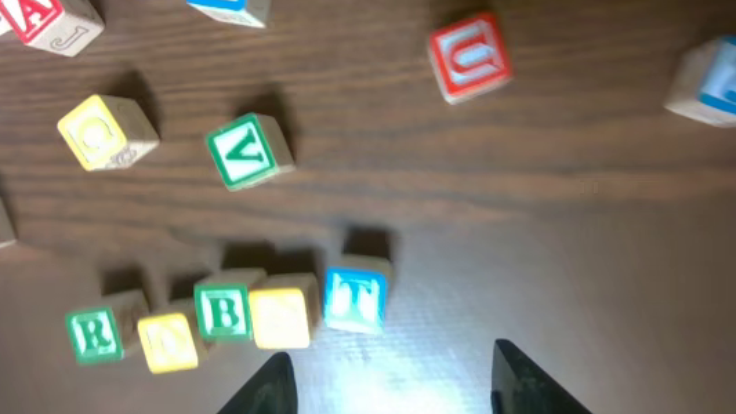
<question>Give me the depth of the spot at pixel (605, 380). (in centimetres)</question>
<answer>It's about 24 centimetres away.</answer>
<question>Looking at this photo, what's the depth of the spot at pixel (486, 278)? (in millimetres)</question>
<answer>246 millimetres.</answer>
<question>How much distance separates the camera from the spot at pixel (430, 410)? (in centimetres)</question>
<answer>Maybe 26 centimetres.</answer>
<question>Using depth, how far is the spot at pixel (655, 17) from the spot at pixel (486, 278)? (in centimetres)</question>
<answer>I get 16 centimetres.</answer>
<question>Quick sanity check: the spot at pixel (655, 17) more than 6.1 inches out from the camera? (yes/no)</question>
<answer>yes</answer>
